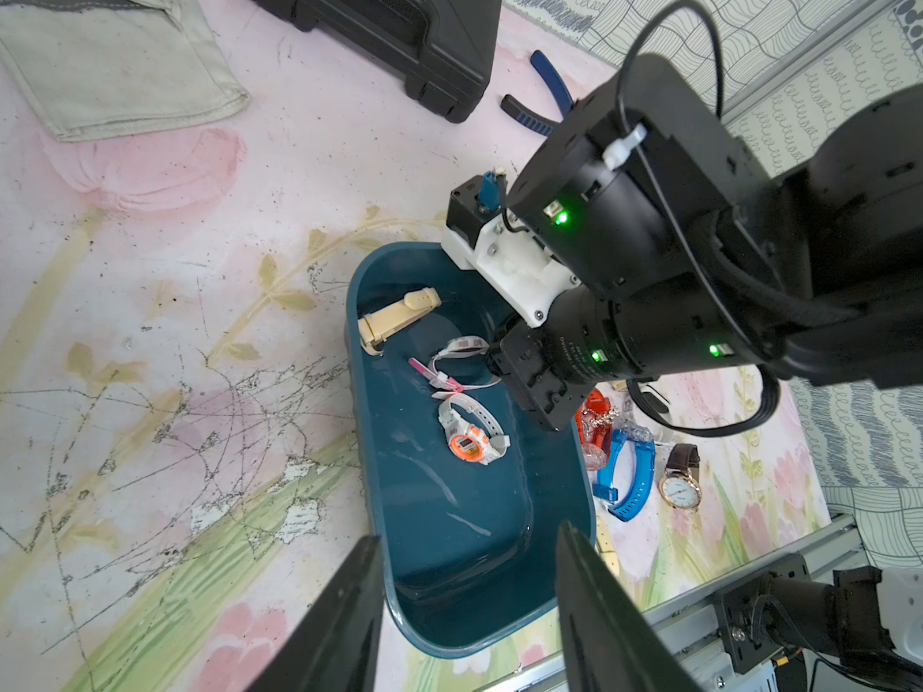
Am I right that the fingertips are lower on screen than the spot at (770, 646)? No.
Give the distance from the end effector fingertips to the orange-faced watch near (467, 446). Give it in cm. Around 20.4 cm to the orange-faced watch near (467, 446).
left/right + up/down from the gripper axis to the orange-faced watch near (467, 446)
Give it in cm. You'd move 0.3 cm left and 11.6 cm down.
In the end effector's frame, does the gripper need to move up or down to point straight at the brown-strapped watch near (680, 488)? Shift down.
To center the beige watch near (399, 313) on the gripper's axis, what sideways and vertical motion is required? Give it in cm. Move 5.2 cm left and 2.6 cm down.
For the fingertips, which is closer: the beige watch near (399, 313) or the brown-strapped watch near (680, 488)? Go with the beige watch.
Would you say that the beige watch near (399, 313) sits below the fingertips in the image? No.
